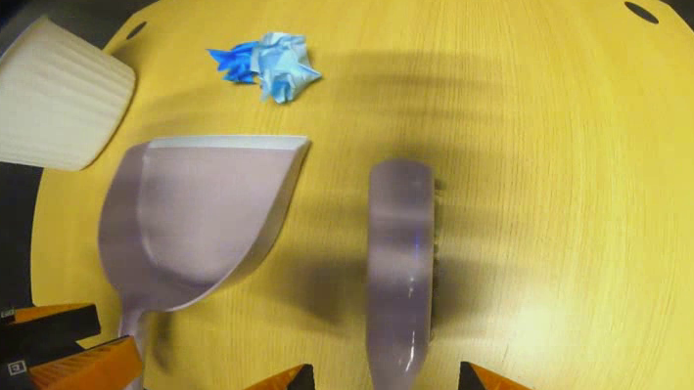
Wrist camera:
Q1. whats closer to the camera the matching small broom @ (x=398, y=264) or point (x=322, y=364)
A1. the matching small broom @ (x=398, y=264)

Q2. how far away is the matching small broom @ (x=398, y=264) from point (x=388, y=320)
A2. 1.3 inches

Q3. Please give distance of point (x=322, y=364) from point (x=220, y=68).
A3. 11.5 inches

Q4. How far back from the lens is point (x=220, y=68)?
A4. 10.1 inches

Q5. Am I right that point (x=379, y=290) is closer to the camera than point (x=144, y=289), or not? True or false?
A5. true

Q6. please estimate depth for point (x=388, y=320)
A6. 5.8 inches

